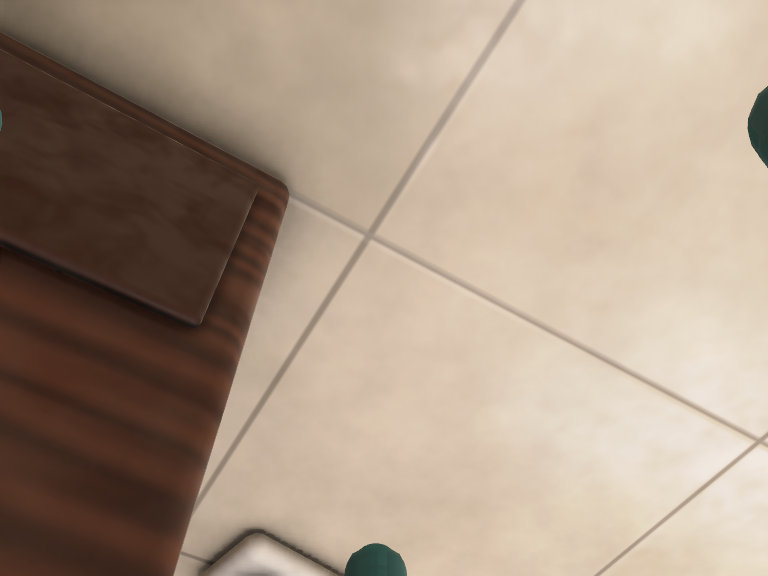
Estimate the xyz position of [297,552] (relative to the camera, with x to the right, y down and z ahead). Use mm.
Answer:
(-97, 298, 707)

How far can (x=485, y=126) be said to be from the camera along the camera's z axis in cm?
46.1

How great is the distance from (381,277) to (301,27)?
0.203 meters

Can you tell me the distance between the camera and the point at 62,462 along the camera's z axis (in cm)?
20.4

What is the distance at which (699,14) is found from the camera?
42.3 cm

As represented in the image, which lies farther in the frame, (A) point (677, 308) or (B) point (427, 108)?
(A) point (677, 308)

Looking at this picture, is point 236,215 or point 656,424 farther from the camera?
point 656,424

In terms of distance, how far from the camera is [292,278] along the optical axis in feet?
1.722

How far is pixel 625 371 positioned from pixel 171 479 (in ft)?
1.530

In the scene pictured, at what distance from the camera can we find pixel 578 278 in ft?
1.732

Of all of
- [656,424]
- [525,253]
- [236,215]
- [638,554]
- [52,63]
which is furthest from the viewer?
[638,554]

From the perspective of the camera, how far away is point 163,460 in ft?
0.738

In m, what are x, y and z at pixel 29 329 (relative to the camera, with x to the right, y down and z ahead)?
(-0.135, 0.016, 0.238)

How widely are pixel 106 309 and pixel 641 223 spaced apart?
15.96 inches

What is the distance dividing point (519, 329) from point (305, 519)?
0.321 metres

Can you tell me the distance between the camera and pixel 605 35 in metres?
0.430

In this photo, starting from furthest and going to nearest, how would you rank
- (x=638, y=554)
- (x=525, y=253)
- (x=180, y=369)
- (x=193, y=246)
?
(x=638, y=554)
(x=525, y=253)
(x=193, y=246)
(x=180, y=369)

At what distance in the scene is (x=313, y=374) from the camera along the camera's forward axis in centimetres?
57.7

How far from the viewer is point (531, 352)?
1.860ft

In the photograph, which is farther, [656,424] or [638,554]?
[638,554]

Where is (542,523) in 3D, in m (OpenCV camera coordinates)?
(0.173, 0.258, 0.686)

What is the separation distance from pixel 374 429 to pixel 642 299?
0.275 metres

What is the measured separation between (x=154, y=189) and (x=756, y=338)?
518mm
